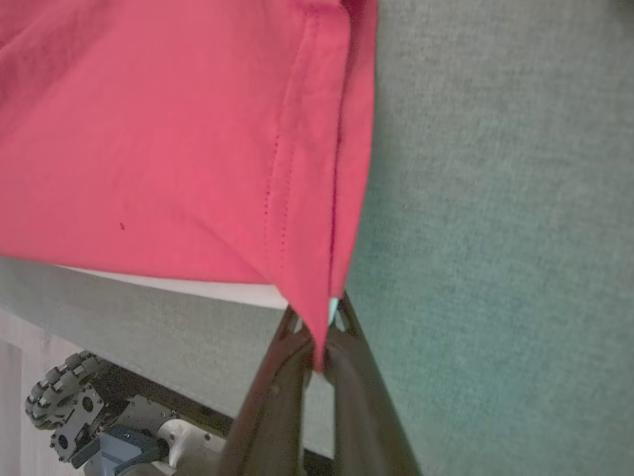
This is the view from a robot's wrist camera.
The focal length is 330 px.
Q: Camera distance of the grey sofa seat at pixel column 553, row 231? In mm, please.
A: 118 millimetres.
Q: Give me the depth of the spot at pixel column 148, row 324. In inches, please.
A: 7.7 inches.
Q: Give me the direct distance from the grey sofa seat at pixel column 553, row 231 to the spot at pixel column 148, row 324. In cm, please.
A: 21.3 centimetres.
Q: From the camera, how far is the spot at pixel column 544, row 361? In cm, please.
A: 12.1 centimetres.
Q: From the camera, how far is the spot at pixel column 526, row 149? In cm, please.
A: 12.0 centimetres.
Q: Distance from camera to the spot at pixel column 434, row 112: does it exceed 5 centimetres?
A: Yes.
